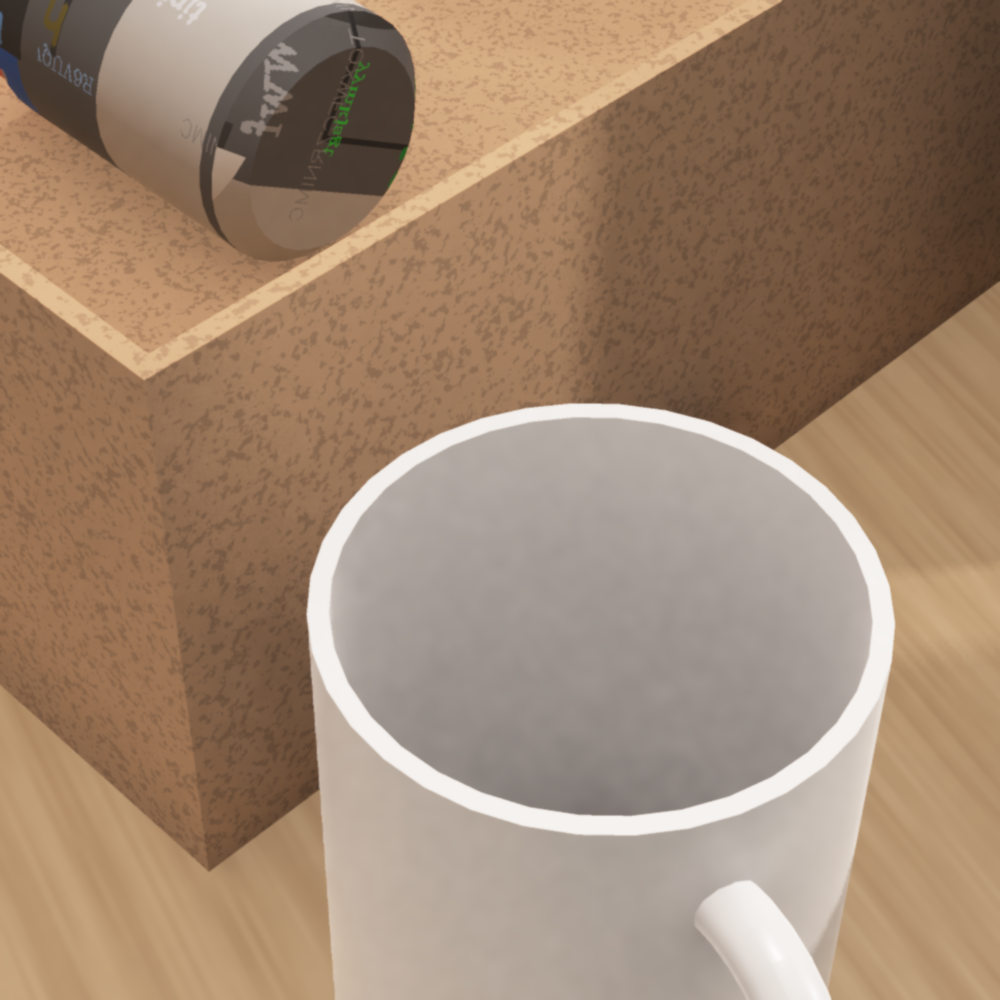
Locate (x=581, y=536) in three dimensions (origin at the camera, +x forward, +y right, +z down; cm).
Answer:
(37.0, 1.3, 0.6)

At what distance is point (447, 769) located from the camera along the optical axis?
1.313 ft

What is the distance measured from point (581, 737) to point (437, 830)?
0.335ft

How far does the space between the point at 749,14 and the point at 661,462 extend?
9.7 cm

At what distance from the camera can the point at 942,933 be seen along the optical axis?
1.357 ft

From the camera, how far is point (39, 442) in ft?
1.239

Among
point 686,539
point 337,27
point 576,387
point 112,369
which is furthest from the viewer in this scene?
point 337,27

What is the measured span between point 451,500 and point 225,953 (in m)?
0.105

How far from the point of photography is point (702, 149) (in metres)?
0.418

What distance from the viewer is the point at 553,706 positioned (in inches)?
15.73

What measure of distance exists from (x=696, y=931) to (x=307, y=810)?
0.134 m

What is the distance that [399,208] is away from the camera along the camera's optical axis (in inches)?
14.47

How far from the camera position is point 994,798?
43.6cm

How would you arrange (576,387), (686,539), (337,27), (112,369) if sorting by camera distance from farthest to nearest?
(337,27) → (576,387) → (686,539) → (112,369)

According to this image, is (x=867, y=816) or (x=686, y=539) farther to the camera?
(x=867, y=816)

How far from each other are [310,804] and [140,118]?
0.172 m

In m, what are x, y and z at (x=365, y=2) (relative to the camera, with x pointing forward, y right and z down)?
(0.623, -0.036, -0.134)

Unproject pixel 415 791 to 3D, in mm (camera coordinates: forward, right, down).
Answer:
(303, -11, 38)

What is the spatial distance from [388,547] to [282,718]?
2.93 inches

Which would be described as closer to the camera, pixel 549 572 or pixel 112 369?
pixel 112 369

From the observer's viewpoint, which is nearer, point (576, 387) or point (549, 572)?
point (549, 572)

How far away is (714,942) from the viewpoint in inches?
12.10

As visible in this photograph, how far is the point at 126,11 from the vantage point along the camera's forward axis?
51.9cm
